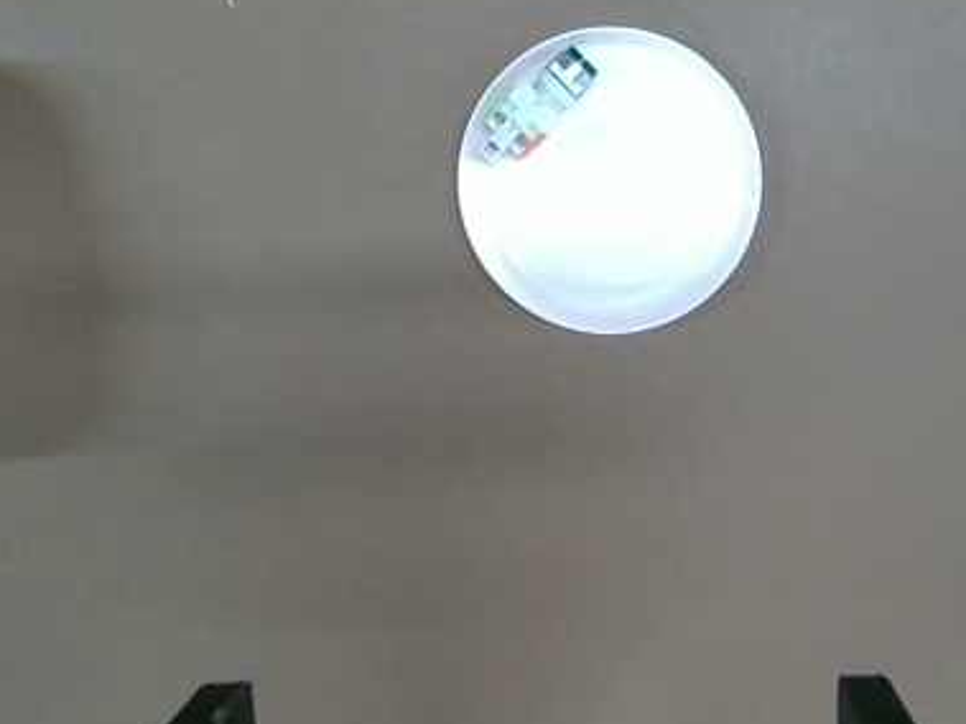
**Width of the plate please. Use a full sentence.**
The width of the plate is 18.3 centimeters.

